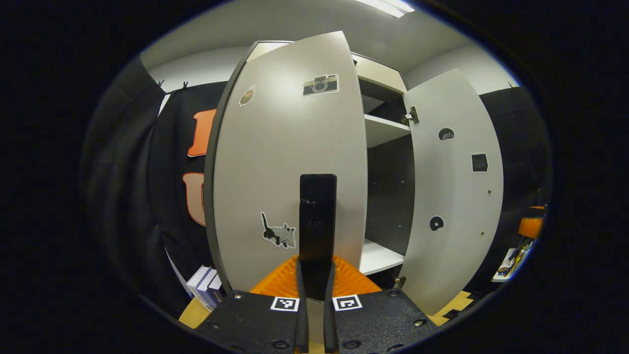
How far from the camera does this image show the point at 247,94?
15.8 centimetres

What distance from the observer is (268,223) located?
141 millimetres

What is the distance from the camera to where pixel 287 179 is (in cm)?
14.1

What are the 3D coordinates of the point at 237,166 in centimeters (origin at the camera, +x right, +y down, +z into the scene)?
(-8.0, -1.5, 15.1)

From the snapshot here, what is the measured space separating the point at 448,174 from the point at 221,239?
29.6 centimetres

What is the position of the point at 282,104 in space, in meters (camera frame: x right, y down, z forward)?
(-0.033, -0.091, 0.148)

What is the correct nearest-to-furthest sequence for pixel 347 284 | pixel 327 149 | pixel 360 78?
pixel 347 284 → pixel 327 149 → pixel 360 78

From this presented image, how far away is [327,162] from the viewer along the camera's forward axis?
0.441 ft

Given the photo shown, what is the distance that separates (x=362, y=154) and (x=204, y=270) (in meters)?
0.300

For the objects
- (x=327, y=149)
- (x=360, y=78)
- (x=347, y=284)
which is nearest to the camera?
(x=347, y=284)

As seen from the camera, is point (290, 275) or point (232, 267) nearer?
point (290, 275)

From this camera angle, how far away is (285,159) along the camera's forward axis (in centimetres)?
14.3

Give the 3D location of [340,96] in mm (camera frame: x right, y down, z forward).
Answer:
(28, -98, 140)

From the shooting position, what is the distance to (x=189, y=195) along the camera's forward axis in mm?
310

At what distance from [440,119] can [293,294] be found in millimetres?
269

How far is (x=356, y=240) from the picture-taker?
122 millimetres

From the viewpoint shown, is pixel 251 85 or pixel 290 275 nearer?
pixel 290 275

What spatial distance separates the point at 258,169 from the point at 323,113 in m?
0.089

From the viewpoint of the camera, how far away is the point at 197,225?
1.031 feet

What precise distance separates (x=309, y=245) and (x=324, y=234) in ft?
0.051

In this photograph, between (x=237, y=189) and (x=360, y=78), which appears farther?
(x=360, y=78)

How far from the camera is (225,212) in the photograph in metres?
0.149

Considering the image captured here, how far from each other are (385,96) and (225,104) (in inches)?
10.76
